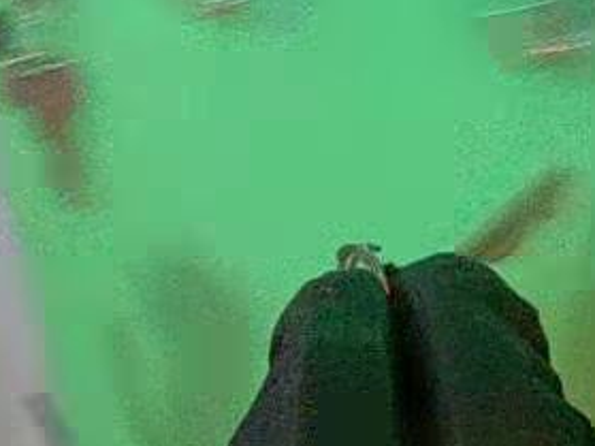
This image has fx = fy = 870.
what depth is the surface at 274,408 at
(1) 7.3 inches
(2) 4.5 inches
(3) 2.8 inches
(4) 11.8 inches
(3)
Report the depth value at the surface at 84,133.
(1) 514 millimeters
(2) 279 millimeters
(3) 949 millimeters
(2)
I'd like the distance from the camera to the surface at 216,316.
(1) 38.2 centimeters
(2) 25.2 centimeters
(2)
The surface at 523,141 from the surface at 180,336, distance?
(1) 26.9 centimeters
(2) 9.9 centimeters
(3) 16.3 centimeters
(3)
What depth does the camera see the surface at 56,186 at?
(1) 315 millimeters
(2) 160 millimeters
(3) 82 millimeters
(1)
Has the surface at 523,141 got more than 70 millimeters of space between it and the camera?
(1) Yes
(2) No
(1)
